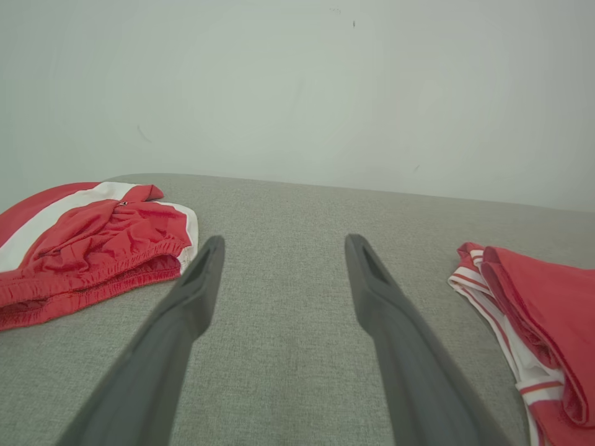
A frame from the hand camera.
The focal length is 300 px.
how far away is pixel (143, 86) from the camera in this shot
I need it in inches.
22.3 in

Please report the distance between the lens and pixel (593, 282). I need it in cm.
25.7 cm

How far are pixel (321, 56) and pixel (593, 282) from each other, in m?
0.510 m

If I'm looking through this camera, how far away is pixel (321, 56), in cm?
55.7 cm

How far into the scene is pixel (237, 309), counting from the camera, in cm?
24.2 cm

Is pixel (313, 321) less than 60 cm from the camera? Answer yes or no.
yes

